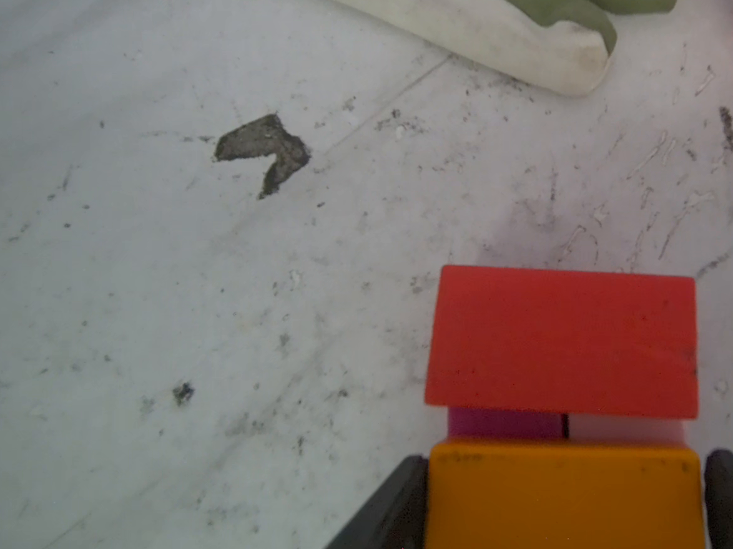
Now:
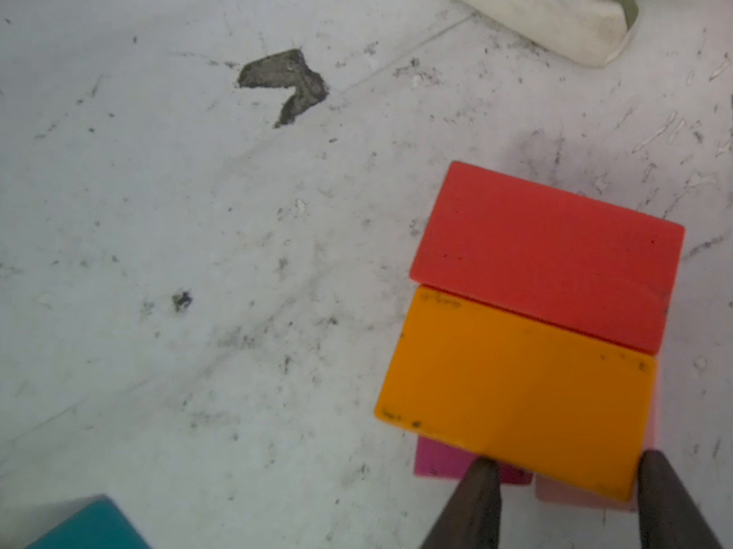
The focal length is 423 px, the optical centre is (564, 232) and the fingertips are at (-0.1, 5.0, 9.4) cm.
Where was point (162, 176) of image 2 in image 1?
[147, 265]
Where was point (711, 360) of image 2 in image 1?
[731, 381]
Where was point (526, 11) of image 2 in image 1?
[504, 49]
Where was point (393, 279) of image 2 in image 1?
[399, 341]
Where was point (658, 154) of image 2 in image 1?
[654, 178]
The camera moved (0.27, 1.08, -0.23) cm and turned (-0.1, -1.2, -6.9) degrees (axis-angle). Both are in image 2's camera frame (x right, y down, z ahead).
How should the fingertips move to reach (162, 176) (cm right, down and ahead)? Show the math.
In image 1: (147, 265)
Lens distortion: small, but non-square pixels can throw off triangulation
Depth ~ 13.8 cm
Right of the camera ~ -13.2 cm
Down from the camera ~ -1.7 cm
Offset = (right, down, depth) - fingertips = (-13.2, -1.7, 13.8) - (-0.1, 5.0, 9.4) = (-13.1, -6.7, 4.4) cm
Would closing now pinch that exact spot? no
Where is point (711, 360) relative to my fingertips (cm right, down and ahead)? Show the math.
In image 1: (731, 381)
Lens distortion: small
Without the rotation = (731, 381) rotated by (0.1, 1.2, 6.9) degrees = (722, 401)
Shift in y = 401 - 360 = 41 px
Pixels from centre = 401 - 232 = 169 px
Depth = (focal length * move down - pixels from centre * move ahead) / shift = (423 * 1.08 - 169 * (-0.23)) / 41 = (456.84 - (-38.87)) / 41 = 495.71 / 41 = 12.1 cm
Right of the camera ~ 4.2 cm
Down from the camera ~ 3.4 cm
Offset = (right, down, depth) - fingertips = (4.2, 3.4, 12.1) - (-0.1, 5.0, 9.4) = (4.3, -1.6, 2.7) cm
Would closing now pinch that exact spot? no
